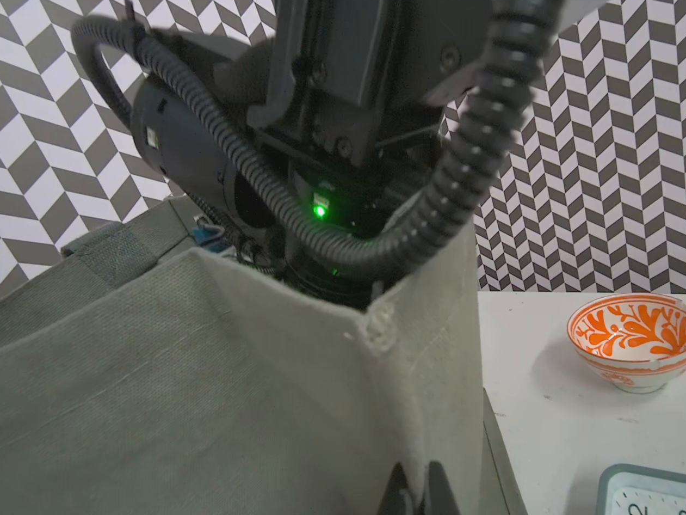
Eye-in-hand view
the orange-patterned bowl distance from lens	378 millimetres
the orange-patterned bowl aperture needed	106 millimetres
